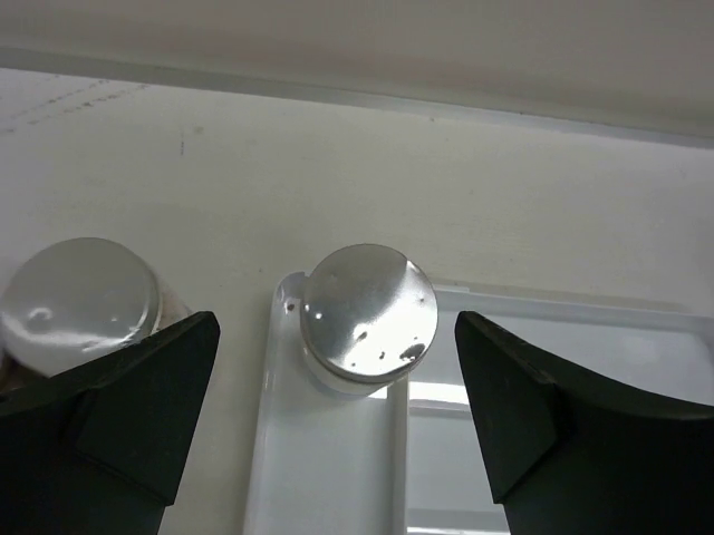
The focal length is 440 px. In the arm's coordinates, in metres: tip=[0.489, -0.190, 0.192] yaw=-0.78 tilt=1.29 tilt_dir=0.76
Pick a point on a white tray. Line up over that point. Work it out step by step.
White tray: at (387, 461)
Spot straight below the gripper: (328, 341)
Gap right in the picture ~ 0.054 m
Gap up in the picture ~ -0.045 m
Picture right, in the arm's axes = (cos(yaw), sin(yaw)) = (cos(-0.78), sin(-0.78)) = (0.711, -0.703)
Picture up, in the arm's axes = (-sin(yaw), cos(yaw)) = (0.703, 0.711)
Move = gap right * picture right + gap up * picture up = 0.054 * (0.711, -0.703) + (-0.045) * (0.703, 0.711) = (0.007, -0.070) m
New position = tip + move = (0.489, -0.190) + (0.007, -0.070) = (0.496, -0.260) m
Length of the move = sqrt(0.007**2 + (-0.070)**2) = 0.070 m
Lined up before the move (within 0.02 m)? 0.070 >= 0.02, so no
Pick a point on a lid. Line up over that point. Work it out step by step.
Lid: at (368, 311)
Spot straight below the gripper: (328, 341)
Gap right in the picture ~ 0.016 m
Gap up in the picture ~ 0.013 m
Picture right, in the arm's axes = (cos(yaw), sin(yaw)) = (cos(-0.78), sin(-0.78)) = (0.711, -0.703)
Picture up, in the arm's axes = (-sin(yaw), cos(yaw)) = (0.703, 0.711)
Move = gap right * picture right + gap up * picture up = 0.016 * (0.711, -0.703) + 0.013 * (0.703, 0.711) = (0.021, -0.002) m
New position = tip + move = (0.489, -0.190) + (0.021, -0.002) = (0.510, -0.192) m
Length of the move = sqrt(0.021**2 + (-0.002)**2) = 0.021 m
Lined up before the move (within 0.02 m)? 0.021 >= 0.02, so no
